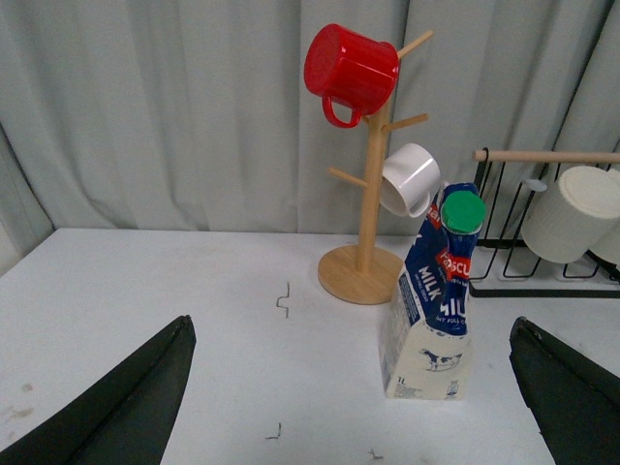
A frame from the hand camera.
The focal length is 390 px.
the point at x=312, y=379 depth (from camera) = 39 centimetres
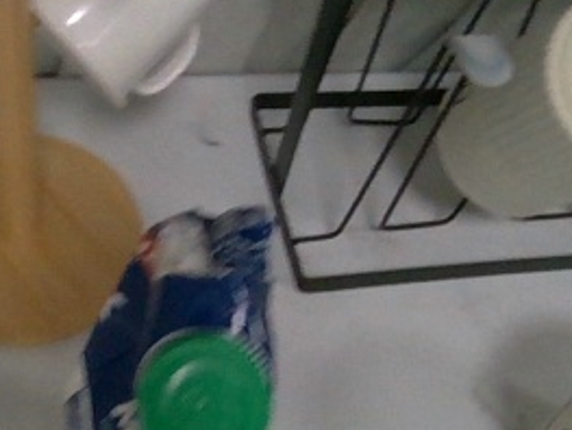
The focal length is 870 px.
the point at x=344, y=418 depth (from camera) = 41 centimetres
